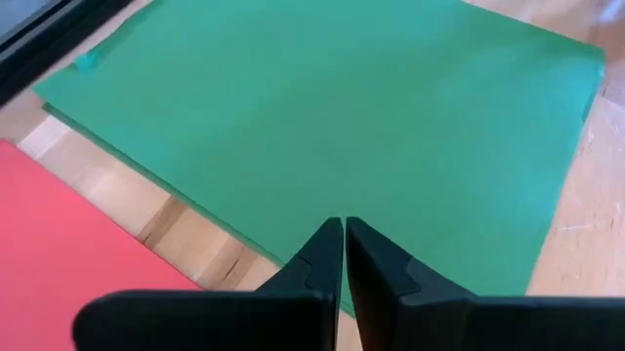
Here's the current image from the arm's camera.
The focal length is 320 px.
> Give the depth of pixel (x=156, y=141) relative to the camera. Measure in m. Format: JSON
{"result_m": 0.200}
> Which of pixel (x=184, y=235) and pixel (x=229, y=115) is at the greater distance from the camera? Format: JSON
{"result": "pixel (x=229, y=115)"}
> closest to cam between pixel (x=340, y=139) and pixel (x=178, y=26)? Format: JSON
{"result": "pixel (x=340, y=139)"}
